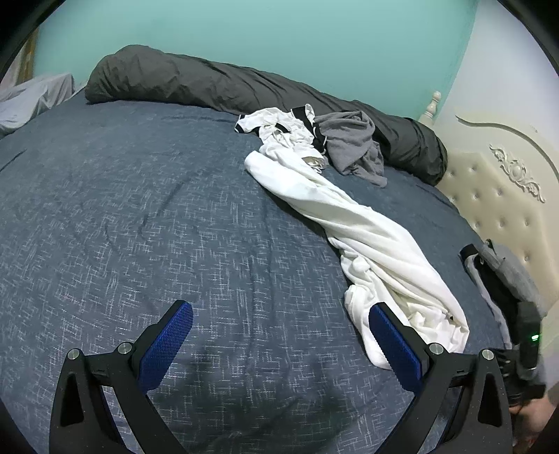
- depth of the bed at pixel x=140, y=209
I need it in meters.
- About 0.233 m
- How far apart, point to point, are the bed at pixel x=140, y=209 and the spot at pixel x=314, y=176, in meters?
- About 0.324 m
- What is the distance between the camera and the spot at pixel x=302, y=160, in meters?
- About 0.476 m
- Does the spot at pixel x=132, y=326 appear deeper in the image than the spot at pixel x=370, y=74? Write 1 for yes and 0 for no.
- 0
